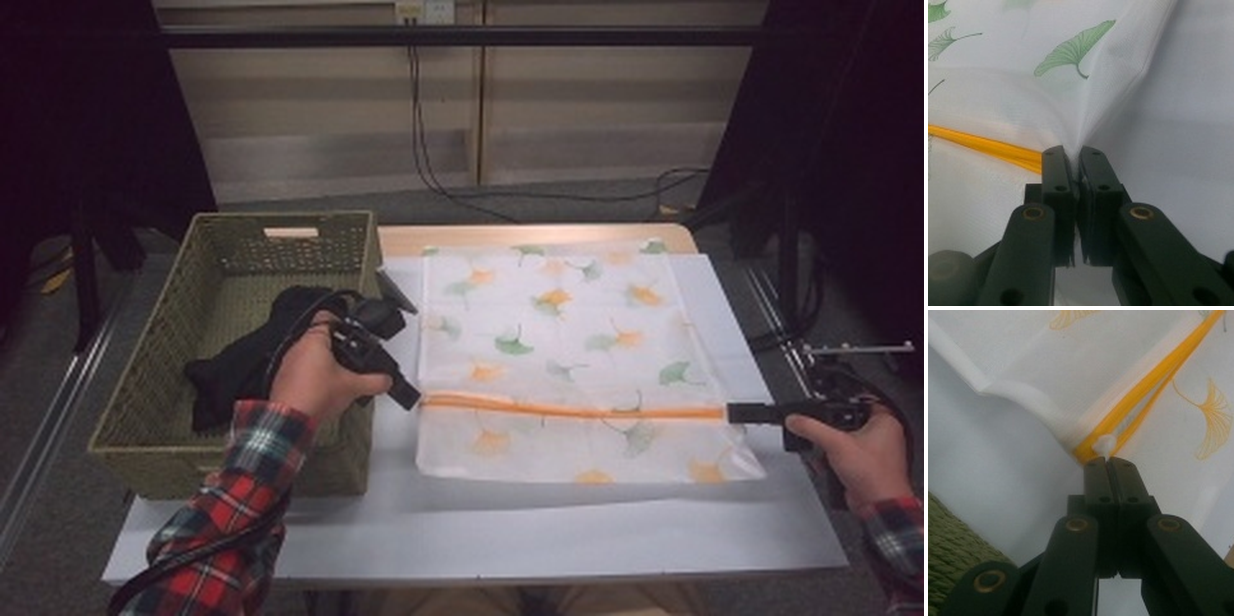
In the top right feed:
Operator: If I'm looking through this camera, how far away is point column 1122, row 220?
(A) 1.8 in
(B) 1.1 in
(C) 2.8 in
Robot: C
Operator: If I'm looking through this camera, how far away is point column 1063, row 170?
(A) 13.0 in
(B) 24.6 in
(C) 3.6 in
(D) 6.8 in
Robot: C
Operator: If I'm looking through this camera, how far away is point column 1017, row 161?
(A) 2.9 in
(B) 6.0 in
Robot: B
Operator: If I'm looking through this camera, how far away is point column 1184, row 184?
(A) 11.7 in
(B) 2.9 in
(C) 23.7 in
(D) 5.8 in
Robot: D
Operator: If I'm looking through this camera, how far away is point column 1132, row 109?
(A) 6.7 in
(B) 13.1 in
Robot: A
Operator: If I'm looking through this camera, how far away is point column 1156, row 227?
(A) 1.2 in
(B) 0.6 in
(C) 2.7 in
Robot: C
